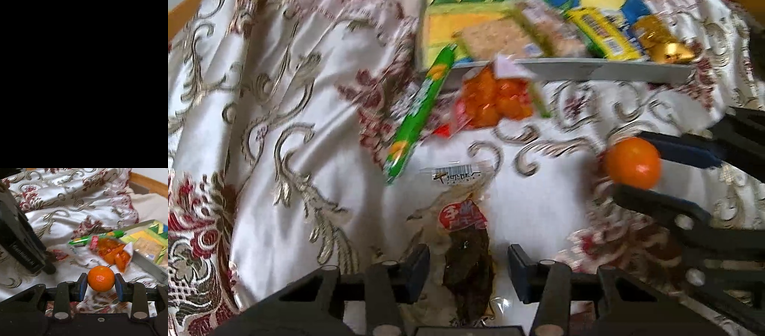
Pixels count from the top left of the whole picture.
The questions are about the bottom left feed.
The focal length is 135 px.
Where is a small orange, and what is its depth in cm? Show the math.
Position in the image: (101, 278)
Edges: (101, 265), (101, 292)
Span in pixels = 292 - 265 = 27 px
Physical span ~ 2.9 cm
Depth = focal length * physical span / span in pixels = 135 * 2.9 / 27 = 14.5 cm
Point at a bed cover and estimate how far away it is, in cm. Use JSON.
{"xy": [63, 221], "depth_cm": 32.9}
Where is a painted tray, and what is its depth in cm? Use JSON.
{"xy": [149, 264], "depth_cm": 28.6}
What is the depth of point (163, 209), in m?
0.517
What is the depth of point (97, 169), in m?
0.536
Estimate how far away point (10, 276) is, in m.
0.185
